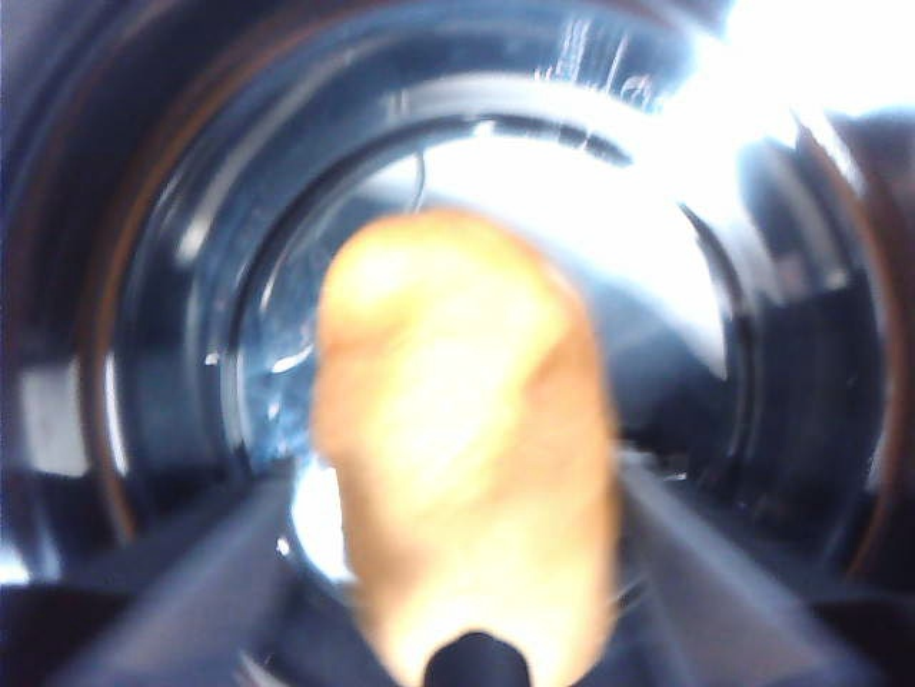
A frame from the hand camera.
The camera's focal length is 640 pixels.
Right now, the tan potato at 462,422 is 40 millimeters from the gripper tips.
